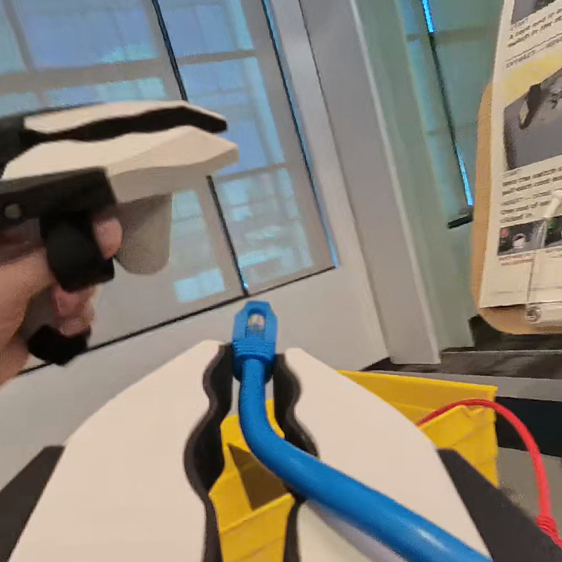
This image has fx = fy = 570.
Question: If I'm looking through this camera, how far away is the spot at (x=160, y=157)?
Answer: ~23.2cm.

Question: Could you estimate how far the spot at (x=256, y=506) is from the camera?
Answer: ~50.0cm.

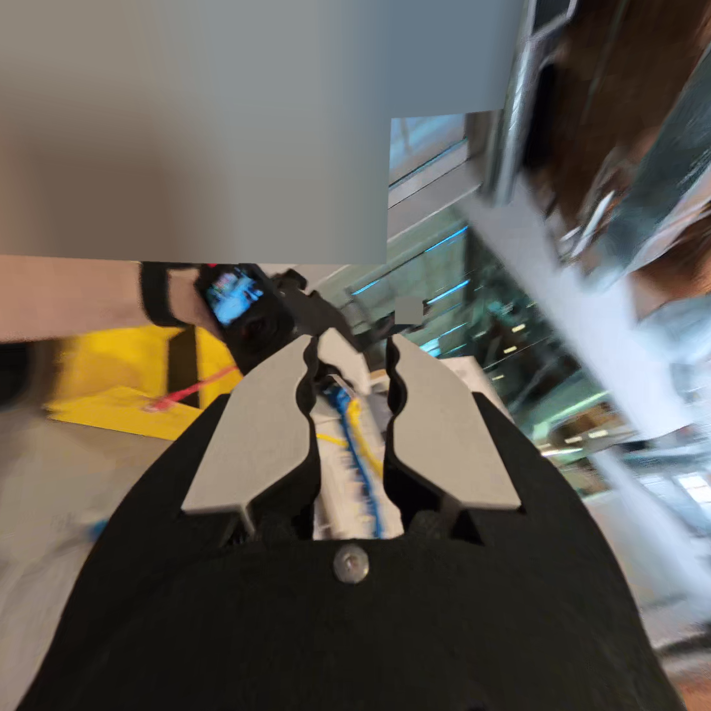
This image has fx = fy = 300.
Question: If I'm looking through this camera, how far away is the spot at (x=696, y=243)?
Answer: ~230.9cm.

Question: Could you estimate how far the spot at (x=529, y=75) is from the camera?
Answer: ~216.5cm.

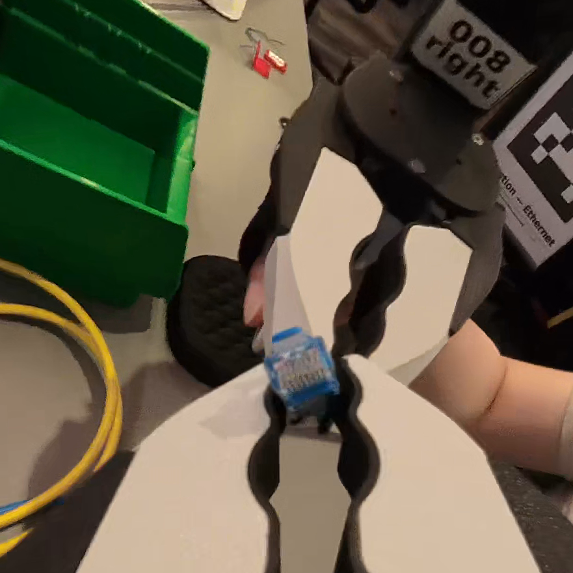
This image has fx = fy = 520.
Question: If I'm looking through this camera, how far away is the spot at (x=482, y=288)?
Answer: ~18.9cm.

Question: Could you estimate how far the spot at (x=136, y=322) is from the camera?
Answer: ~39.0cm.

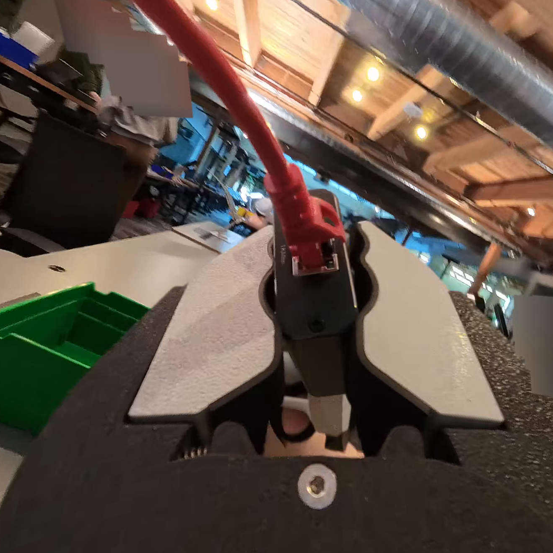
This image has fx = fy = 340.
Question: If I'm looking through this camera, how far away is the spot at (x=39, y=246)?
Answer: ~114.0cm.

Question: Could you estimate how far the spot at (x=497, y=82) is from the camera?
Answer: ~207.9cm.

